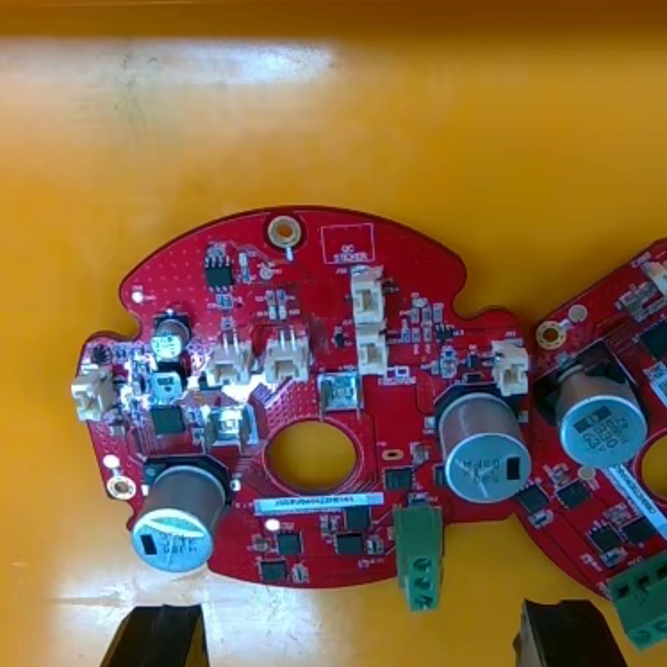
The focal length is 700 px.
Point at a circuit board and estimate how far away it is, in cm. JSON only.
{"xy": [229, 337], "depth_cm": 13.5}
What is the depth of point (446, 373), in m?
0.14
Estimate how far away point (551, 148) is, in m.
0.14
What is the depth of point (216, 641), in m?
0.17
